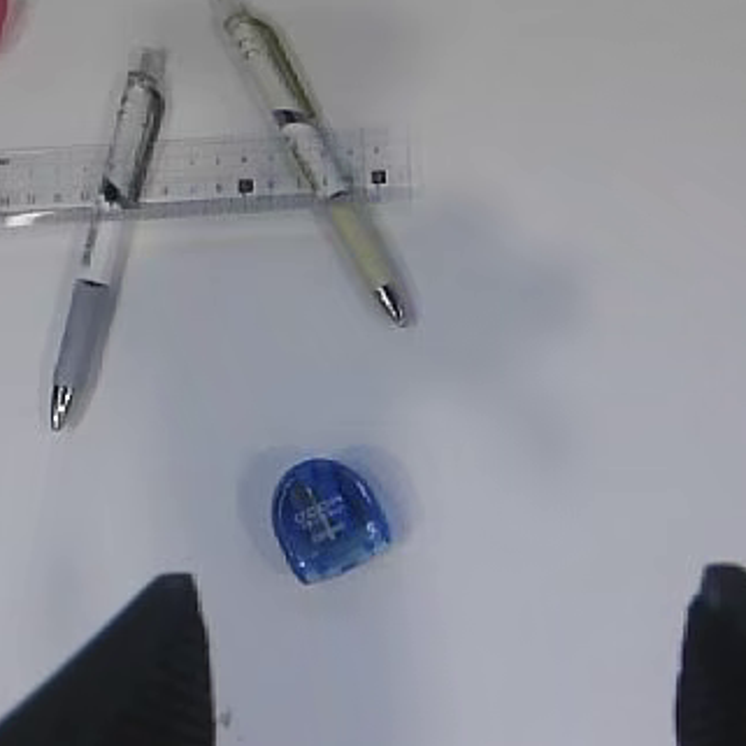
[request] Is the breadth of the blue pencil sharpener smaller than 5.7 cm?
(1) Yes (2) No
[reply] (1) Yes
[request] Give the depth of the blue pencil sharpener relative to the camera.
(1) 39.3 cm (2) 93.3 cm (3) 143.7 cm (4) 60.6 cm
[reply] (1) 39.3 cm
